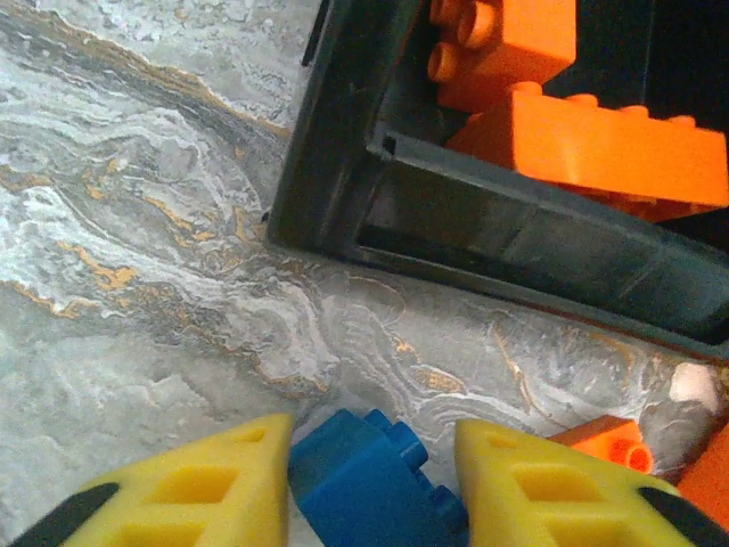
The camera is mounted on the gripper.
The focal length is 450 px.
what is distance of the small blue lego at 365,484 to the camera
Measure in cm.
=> About 8 cm.
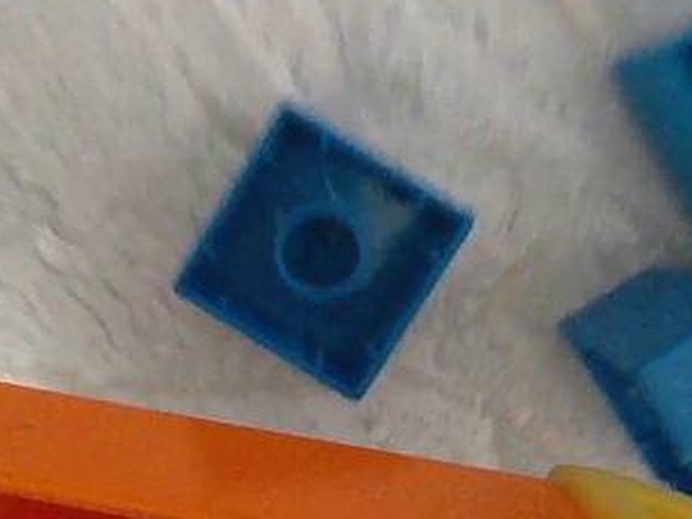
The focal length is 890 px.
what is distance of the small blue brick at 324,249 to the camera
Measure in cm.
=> About 13 cm.
